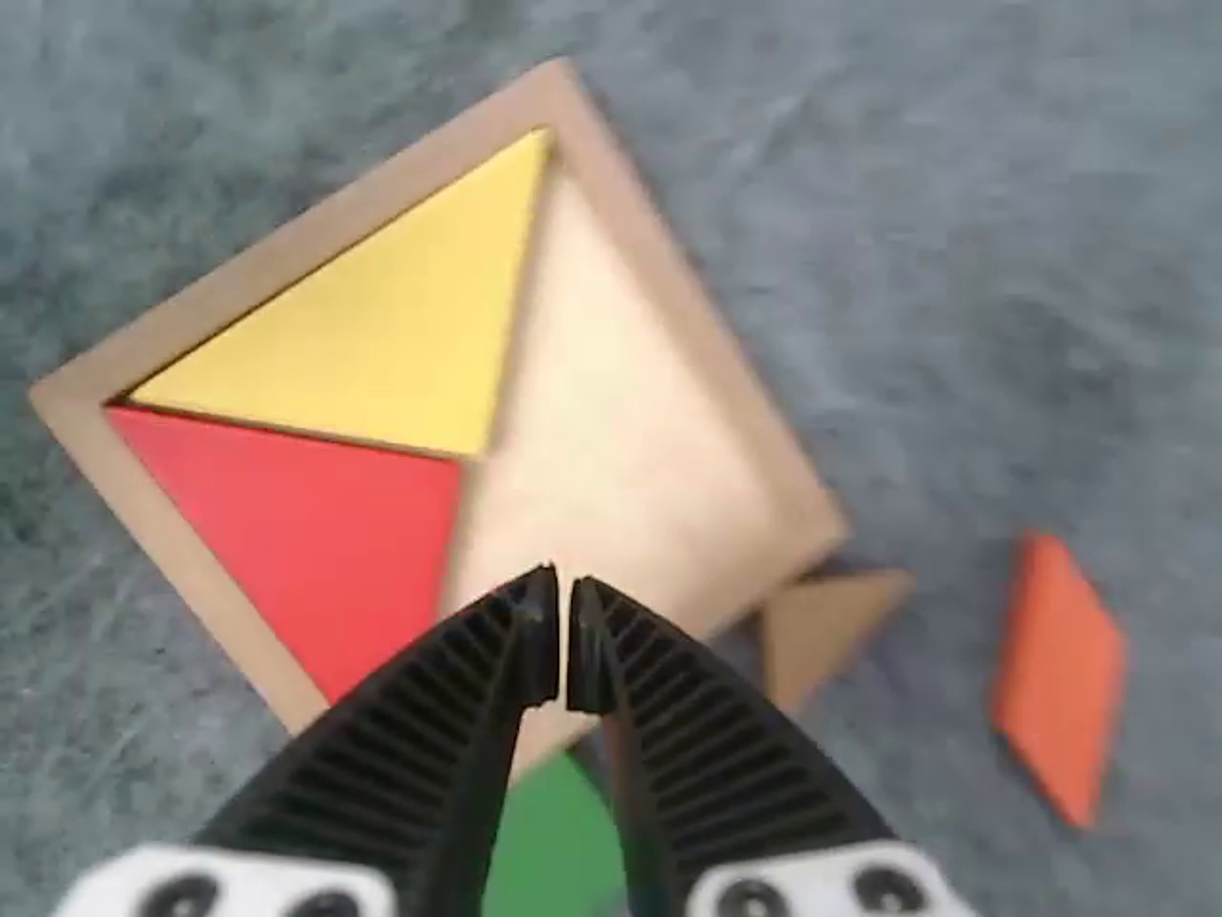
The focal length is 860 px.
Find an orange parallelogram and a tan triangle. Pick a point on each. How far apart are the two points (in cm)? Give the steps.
Orange parallelogram: at (1056, 675), depth: about 20.8 cm
Tan triangle: at (827, 619), depth: about 19.7 cm
Gap across the image: about 5.9 cm
Depth gap = 20.8 - 19.7 = 1.1 cm
Distance = sqrt(gap across the image^2 + depth gap^2) = sqrt(5.9^2 + 1.1^2) = 6.0 cm
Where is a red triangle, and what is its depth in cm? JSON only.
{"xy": [289, 526], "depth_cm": 17.5}
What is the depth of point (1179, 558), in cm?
22.2
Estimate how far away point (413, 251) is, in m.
0.180
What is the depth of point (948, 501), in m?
0.210
